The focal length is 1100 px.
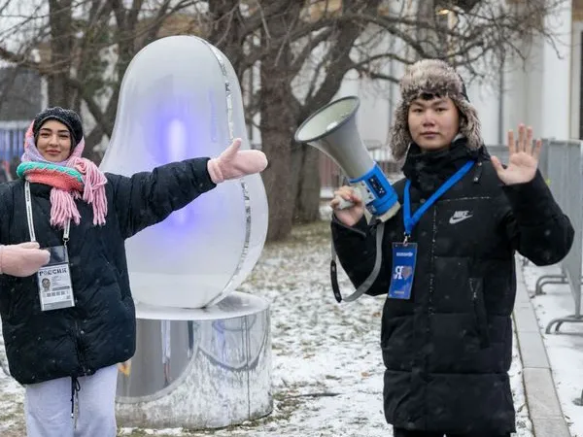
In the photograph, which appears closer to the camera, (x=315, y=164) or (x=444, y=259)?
(x=444, y=259)

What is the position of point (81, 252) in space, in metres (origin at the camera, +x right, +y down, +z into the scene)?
(-0.83, 0.14, 4.31)

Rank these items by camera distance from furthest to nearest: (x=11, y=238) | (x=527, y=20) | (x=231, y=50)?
(x=527, y=20)
(x=231, y=50)
(x=11, y=238)

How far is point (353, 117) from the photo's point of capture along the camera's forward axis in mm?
3670

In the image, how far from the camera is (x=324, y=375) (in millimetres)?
7659

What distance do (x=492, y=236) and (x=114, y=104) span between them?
13772mm

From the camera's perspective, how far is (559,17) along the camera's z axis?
26821 millimetres

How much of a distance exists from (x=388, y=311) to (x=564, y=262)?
8.19 meters

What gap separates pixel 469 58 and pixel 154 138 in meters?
11.1

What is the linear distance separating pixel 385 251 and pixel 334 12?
461 inches

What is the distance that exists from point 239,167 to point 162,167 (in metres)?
0.36

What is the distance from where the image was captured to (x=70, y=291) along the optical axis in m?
4.25

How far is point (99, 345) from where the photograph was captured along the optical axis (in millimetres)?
4293

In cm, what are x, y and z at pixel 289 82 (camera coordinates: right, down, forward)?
(-4, -204, 1644)

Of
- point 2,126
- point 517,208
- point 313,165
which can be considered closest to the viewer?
point 517,208

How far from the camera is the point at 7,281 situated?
169 inches

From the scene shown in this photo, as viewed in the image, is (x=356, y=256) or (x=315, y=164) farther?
(x=315, y=164)

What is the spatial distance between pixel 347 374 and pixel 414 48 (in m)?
9.23

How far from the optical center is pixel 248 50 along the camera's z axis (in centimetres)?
1777

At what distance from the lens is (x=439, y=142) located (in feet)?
12.0

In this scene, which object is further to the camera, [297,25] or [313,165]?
[313,165]

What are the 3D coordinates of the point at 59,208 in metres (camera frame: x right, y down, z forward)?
(-0.91, -0.04, 4.30)

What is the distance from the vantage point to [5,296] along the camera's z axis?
4.34 metres
